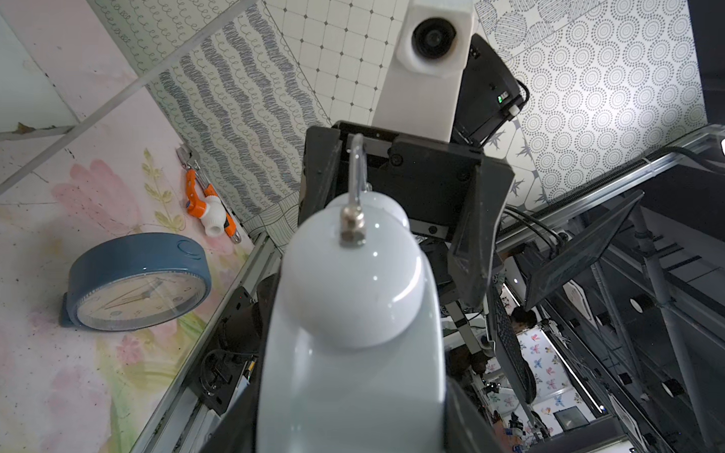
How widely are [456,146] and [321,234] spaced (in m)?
0.150

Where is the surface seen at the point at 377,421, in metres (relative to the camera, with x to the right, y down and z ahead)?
(0.003, 0.039, 0.076)

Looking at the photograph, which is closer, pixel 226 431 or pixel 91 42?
pixel 226 431

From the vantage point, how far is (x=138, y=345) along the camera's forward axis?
38.0 centimetres

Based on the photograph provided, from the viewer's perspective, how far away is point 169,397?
388mm

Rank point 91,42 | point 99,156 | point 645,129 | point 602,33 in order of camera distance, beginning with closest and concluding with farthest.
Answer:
point 99,156 → point 91,42 → point 602,33 → point 645,129

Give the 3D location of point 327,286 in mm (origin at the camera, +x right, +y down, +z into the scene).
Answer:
(-8, 12, 76)

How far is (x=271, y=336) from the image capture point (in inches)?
3.10

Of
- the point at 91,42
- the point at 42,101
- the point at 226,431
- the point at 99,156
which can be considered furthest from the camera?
the point at 91,42

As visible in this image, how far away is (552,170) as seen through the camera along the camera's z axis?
753 millimetres

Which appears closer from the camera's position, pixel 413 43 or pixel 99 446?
pixel 413 43

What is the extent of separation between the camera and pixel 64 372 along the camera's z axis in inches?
11.92

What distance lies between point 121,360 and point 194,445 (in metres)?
0.125

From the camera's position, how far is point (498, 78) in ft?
0.804

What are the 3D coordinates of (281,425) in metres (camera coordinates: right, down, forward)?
(-0.017, 0.039, 0.073)

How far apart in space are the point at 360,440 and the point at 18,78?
0.921 feet

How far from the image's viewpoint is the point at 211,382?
0.438 metres

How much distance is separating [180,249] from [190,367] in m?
0.189

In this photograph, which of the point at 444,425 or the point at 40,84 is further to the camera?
the point at 40,84

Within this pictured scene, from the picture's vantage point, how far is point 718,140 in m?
0.671

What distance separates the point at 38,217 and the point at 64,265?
2.08 inches

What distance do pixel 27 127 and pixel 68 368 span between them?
0.223 meters

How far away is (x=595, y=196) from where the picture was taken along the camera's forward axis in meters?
0.751
